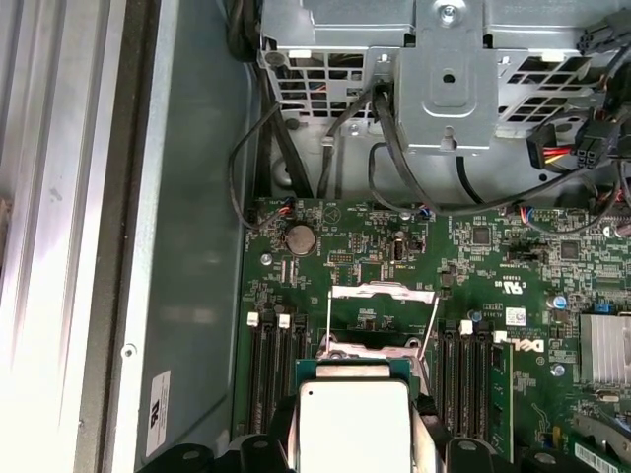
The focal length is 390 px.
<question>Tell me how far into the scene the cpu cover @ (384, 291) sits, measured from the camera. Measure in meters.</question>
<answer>0.247</answer>
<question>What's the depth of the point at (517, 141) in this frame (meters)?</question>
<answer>0.284</answer>
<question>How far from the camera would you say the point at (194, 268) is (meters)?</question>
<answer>0.190</answer>
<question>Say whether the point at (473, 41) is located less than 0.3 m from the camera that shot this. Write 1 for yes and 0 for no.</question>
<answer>1</answer>
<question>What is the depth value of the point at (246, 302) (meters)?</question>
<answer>0.268</answer>
